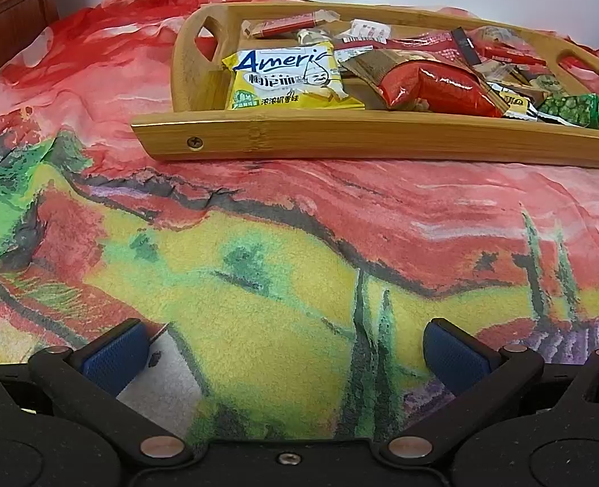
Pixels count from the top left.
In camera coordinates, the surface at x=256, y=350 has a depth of 0.148 meters.
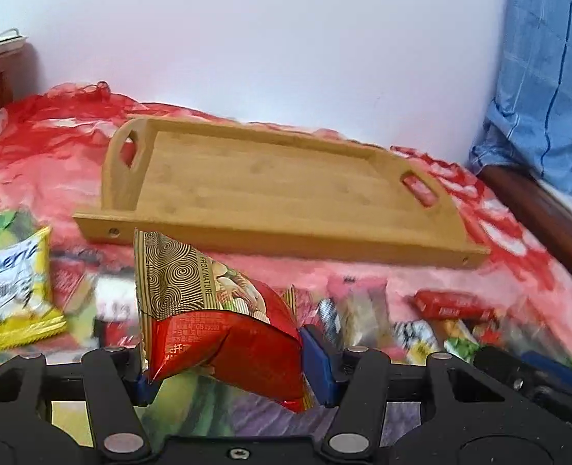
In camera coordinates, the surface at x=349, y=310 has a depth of 0.251 meters.
